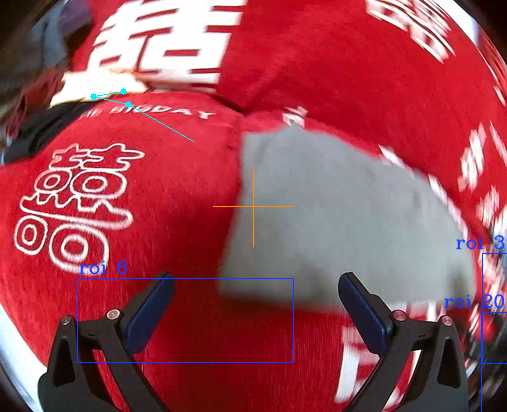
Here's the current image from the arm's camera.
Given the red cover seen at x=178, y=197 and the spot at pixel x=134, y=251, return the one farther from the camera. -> the red cover seen at x=178, y=197
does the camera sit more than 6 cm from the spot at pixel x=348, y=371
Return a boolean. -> true
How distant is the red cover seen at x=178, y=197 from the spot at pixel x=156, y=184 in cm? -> 2.9 cm
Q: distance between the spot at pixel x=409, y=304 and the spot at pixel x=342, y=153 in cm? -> 23.5 cm
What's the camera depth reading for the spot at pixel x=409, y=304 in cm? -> 14.3 cm
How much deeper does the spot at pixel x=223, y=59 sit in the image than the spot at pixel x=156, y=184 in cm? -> 8.4 cm
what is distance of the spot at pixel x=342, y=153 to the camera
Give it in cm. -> 27.5 cm
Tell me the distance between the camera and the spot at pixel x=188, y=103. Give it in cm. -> 31.8 cm
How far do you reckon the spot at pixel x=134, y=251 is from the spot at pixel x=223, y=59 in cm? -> 35.5 cm
